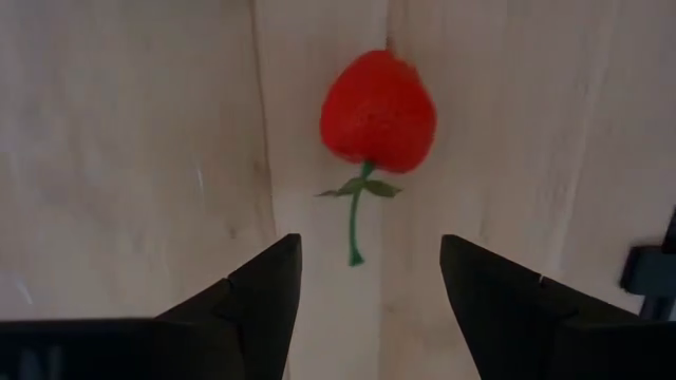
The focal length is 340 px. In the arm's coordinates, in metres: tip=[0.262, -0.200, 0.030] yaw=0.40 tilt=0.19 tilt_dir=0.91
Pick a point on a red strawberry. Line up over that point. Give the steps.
Red strawberry: pixel (378, 115)
Spot straight below the gripper: (347, 211)
Error right in the picture ~ 0.005 m
Error up in the picture ~ 0.042 m
Picture right, in the arm's axes = (cos(yaw), sin(yaw)) = (cos(0.40), sin(0.40)) = (0.921, 0.389)
Picture up, in the arm's axes = (-sin(yaw), cos(yaw)) = (-0.389, 0.921)
Move = error right * picture right + error up * picture up = 0.005 * (0.921, 0.389) + 0.042 * (-0.389, 0.921) = (-0.012, 0.041) m
Goal = tip + move = (0.262, -0.200) + (-0.012, 0.041) = (0.250, -0.159) m
Length of the move = sqrt((-0.012)**2 + 0.041**2) = 0.043 m
Already lined up (within 0.02 m)? 0.043 >= 0.02, so no
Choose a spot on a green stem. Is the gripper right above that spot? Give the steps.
Green stem: pixel (367, 168)
Spot straight below the gripper: (347, 211)
Error right in the picture ~ 0.003 m
Error up in the picture ~ 0.024 m
Picture right, in the arm's axes = (cos(yaw), sin(yaw)) = (cos(0.40), sin(0.40)) = (0.921, 0.389)
Picture up, in the arm's axes = (-sin(yaw), cos(yaw)) = (-0.389, 0.921)
Move = error right * picture right + error up * picture up = 0.003 * (0.921, 0.389) + 0.024 * (-0.389, 0.921) = (-0.007, 0.023) m
Goal = tip + move = (0.262, -0.200) + (-0.007, 0.023) = (0.255, -0.177) m
Length of the move = sqrt((-0.007)**2 + 0.023**2) = 0.024 m
Lined up (within 0.02 m)? 0.024 >= 0.02, so no
